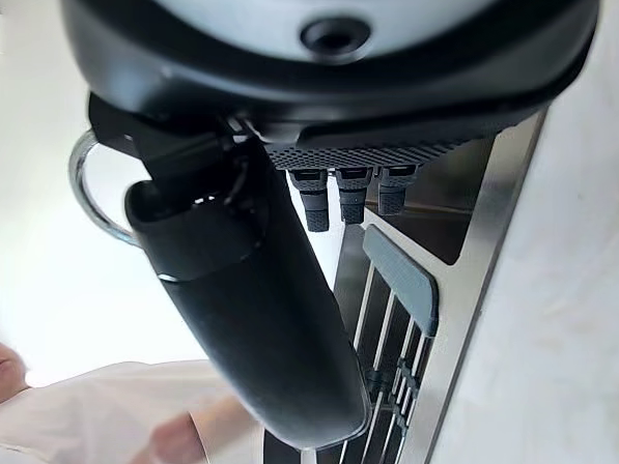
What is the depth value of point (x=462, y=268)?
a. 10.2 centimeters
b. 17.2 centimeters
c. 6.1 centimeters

b. 17.2 centimeters

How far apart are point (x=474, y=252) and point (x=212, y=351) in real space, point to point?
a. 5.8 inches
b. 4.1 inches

a. 5.8 inches

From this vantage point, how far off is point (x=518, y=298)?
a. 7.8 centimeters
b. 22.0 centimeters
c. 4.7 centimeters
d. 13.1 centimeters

d. 13.1 centimeters

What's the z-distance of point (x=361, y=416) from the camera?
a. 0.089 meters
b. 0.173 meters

a. 0.089 meters

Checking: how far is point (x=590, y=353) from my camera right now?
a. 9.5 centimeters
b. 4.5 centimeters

a. 9.5 centimeters

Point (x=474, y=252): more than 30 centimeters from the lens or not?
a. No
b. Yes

a. No

